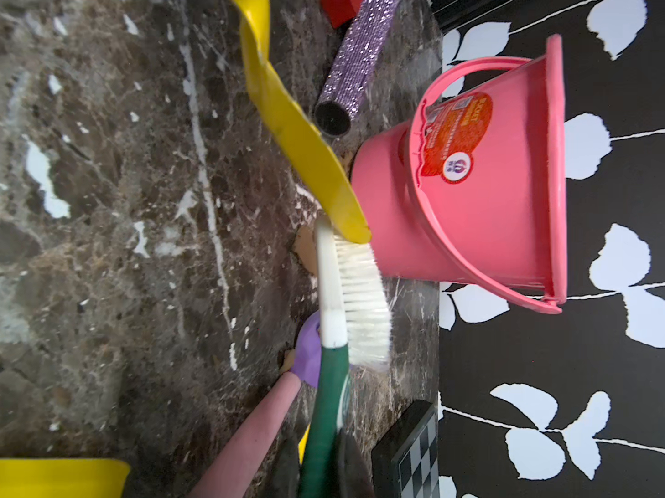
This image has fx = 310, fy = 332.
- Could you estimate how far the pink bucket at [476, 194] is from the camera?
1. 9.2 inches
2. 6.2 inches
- 1
